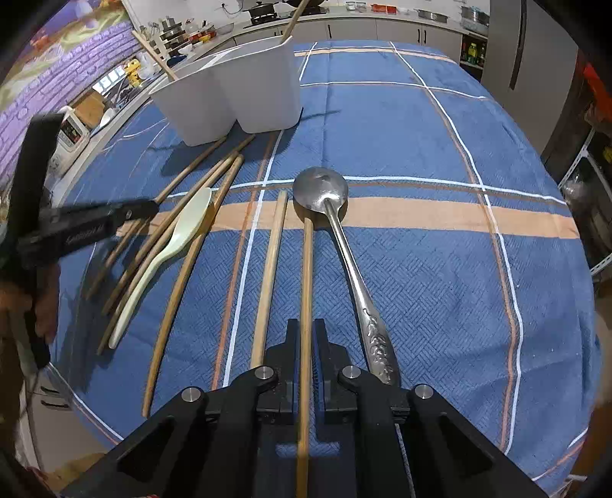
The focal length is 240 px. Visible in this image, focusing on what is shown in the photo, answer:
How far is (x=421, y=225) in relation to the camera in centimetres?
14.3

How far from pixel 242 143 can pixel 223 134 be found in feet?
0.130

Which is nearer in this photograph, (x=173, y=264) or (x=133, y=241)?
(x=173, y=264)

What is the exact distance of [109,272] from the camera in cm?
18.5

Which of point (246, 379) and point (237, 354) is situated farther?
point (237, 354)

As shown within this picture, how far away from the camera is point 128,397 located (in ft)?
0.421

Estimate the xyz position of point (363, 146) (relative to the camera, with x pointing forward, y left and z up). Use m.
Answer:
(0.184, -0.054, 0.104)

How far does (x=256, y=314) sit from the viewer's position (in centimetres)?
14.0

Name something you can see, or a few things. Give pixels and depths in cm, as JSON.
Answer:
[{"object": "white two-compartment holder", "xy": [229, 95], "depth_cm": 17.2}, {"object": "chopstick", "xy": [306, 268], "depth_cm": 14.3}, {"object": "pale green spoon", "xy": [187, 226], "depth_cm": 17.0}, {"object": "metal spoon", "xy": [321, 188], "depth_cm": 15.8}]

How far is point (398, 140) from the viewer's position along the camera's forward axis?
0.181 meters

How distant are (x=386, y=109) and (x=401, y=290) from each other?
20.5 centimetres

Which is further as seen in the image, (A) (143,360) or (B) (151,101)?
(B) (151,101)

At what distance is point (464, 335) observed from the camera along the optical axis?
0.110 meters

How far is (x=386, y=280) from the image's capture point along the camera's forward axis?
0.439 feet

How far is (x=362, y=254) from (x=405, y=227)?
36 mm

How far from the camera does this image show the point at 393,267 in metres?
0.136

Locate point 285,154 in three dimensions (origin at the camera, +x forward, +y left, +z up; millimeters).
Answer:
(196, 15, 99)
